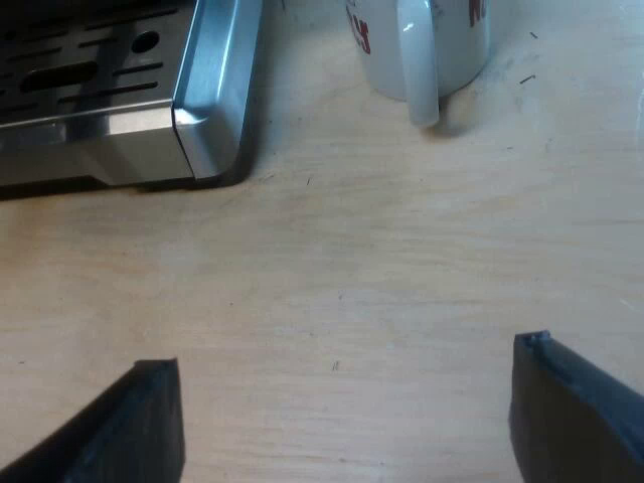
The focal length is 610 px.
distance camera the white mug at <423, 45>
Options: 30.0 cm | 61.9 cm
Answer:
30.0 cm
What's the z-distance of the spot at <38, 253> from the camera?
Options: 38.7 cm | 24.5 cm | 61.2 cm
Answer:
38.7 cm
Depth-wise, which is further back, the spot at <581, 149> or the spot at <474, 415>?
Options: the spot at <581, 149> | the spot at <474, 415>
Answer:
the spot at <581, 149>
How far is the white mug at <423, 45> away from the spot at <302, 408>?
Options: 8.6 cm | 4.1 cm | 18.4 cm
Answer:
18.4 cm
